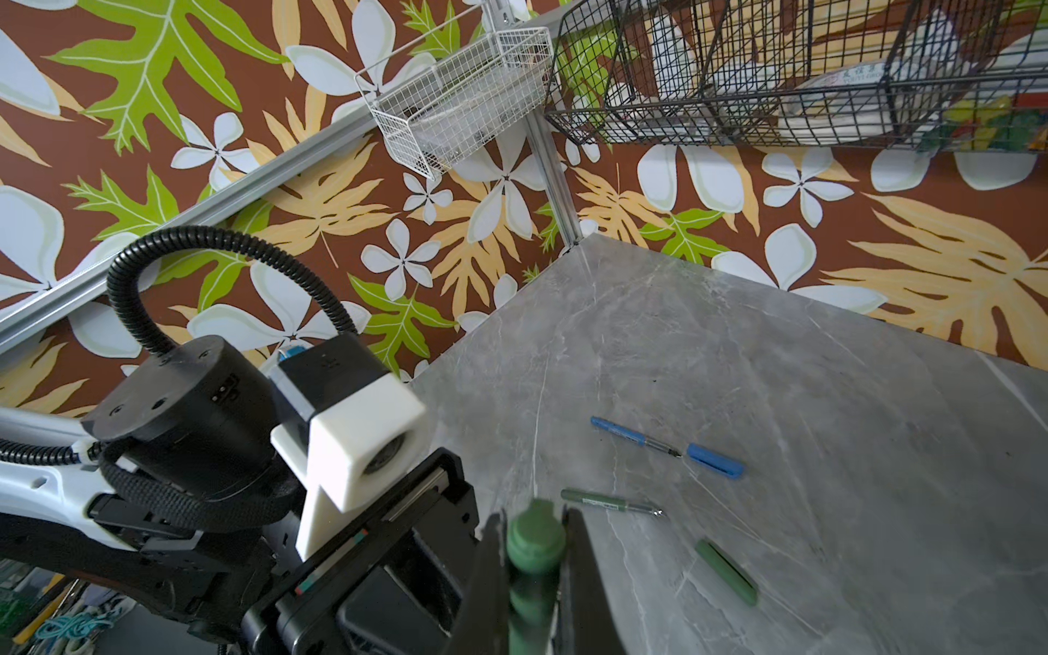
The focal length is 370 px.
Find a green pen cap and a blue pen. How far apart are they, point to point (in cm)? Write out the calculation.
Green pen cap: pixel (536, 540), depth ≈ 7.5 cm
Blue pen: pixel (629, 435), depth ≈ 47.2 cm
Offset in the image plane ≈ 16.3 cm
Depth offset = 47.2 − 7.5 = 39.7 cm
Total distance = √(offset in the image plane² + depth offset²) = √(16.3² + 39.7²) = 42.9 cm
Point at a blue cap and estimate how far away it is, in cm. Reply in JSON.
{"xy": [714, 461], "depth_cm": 40.8}
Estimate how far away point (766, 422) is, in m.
0.424
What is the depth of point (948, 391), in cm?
37.4
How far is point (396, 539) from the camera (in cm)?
15.6
